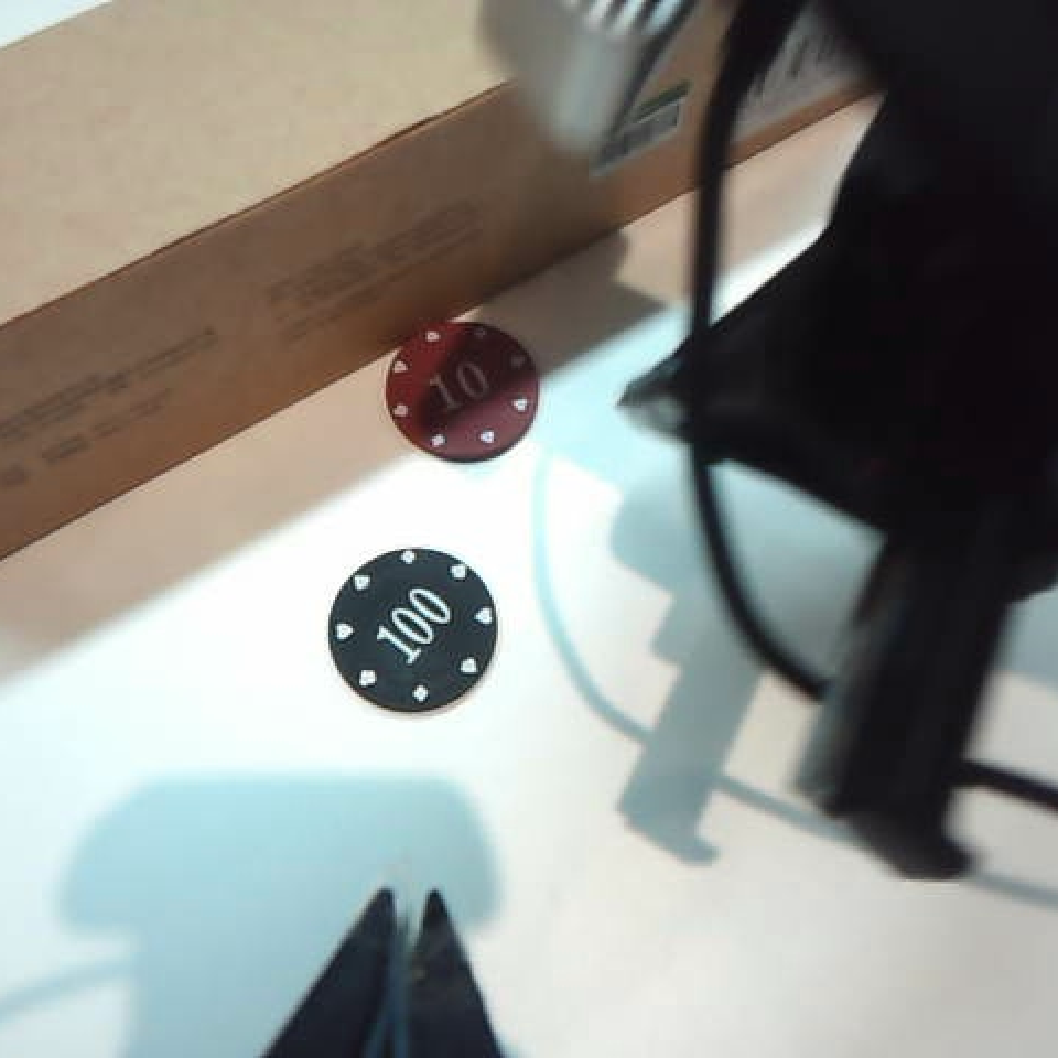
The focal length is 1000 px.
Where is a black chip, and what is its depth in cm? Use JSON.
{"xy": [413, 629], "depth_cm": 22.6}
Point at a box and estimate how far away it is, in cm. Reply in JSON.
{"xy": [111, 221], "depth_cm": 18.6}
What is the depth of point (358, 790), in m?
0.214
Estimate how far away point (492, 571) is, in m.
0.233
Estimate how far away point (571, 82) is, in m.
0.119
